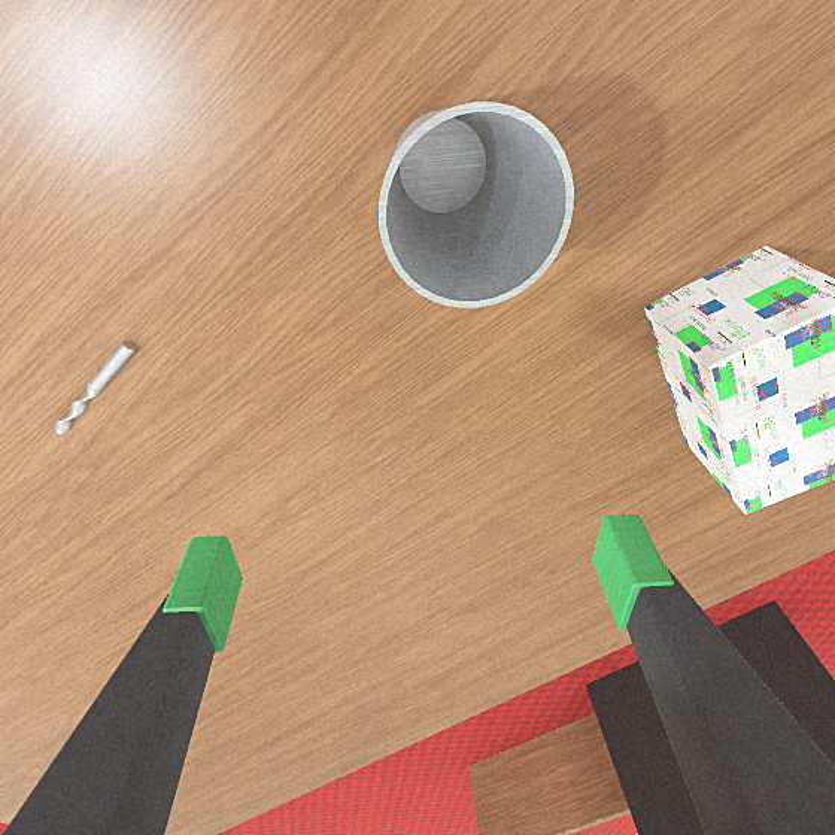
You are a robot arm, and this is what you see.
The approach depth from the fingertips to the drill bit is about 21 cm.
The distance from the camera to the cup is 30 cm.
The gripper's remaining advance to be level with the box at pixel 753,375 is 15 cm.
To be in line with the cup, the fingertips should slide 4 cm to the right.
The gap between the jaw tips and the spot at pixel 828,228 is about 36 cm.
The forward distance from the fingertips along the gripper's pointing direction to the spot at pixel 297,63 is 23 cm.
